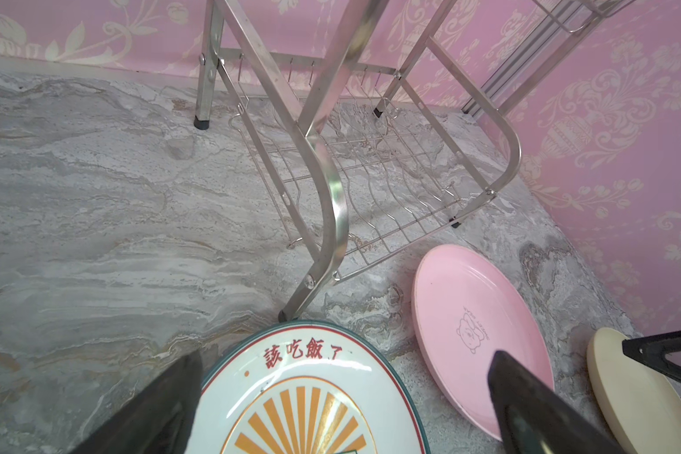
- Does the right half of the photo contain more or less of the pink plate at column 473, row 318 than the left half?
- more
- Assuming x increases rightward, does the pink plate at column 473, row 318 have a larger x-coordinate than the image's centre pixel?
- yes
